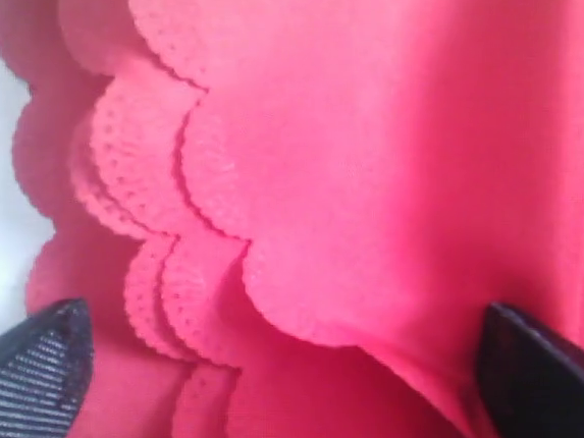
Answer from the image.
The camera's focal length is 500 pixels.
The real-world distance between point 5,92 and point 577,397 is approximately 149 millimetres.
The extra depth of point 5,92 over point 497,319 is 22 millimetres.
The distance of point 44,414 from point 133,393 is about 22 millimetres.
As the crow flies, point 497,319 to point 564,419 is 26 millimetres.
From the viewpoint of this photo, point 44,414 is 98 millimetres away.
